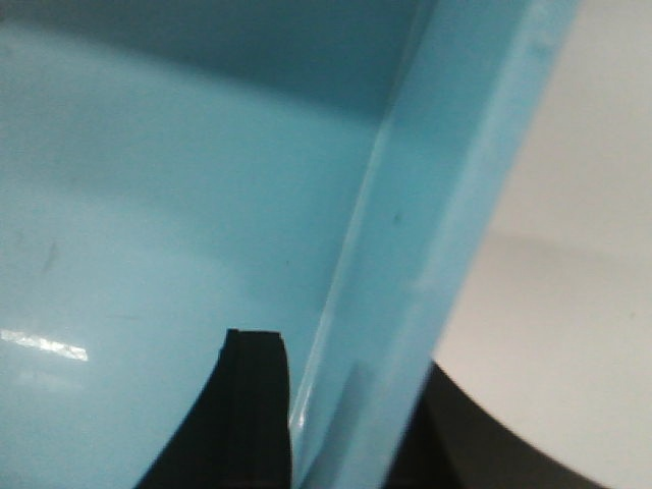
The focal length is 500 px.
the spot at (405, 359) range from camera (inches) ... 3.4
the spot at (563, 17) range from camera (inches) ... 6.7
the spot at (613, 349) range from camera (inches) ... 8.6
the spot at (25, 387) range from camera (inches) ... 7.2
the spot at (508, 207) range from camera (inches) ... 7.7
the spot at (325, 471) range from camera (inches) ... 3.7
